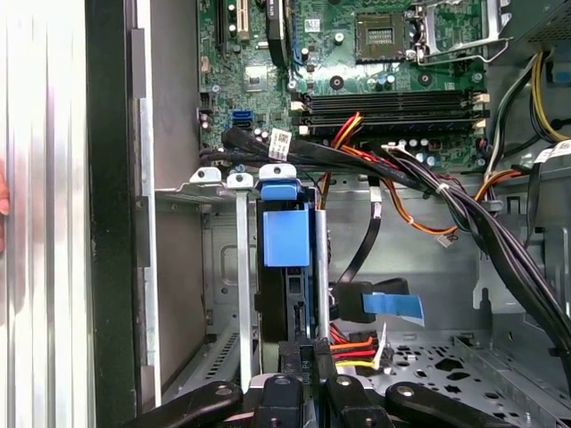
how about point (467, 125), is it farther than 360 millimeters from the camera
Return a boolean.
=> false
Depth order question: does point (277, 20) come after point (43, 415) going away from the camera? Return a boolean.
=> false
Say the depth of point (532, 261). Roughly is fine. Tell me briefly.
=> About 210 millimeters.
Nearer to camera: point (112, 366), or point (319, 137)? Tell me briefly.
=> Point (112, 366), it seems.
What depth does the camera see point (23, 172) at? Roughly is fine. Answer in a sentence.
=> I'd say 337 millimeters.
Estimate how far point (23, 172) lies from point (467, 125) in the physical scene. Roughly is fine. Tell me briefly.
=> Approximately 403 millimeters.
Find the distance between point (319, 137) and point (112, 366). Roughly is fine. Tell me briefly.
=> Roughly 221 millimeters in a straight line.
